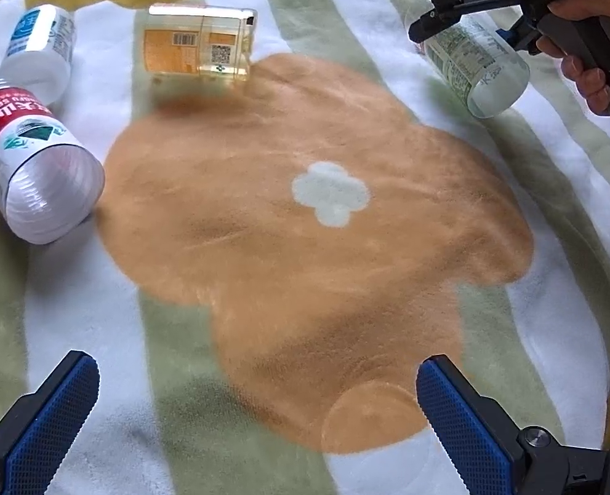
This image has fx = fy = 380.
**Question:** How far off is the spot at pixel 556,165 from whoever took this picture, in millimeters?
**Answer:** 293 millimeters

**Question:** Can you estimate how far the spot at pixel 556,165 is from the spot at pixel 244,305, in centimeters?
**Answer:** 30.6 centimeters

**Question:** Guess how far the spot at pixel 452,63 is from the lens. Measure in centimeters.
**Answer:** 26.0 centimeters

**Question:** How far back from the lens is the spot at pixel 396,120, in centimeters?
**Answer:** 27.2 centimeters

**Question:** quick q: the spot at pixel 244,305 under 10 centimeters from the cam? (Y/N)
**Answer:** N

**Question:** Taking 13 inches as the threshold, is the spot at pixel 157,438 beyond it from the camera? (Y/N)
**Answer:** N

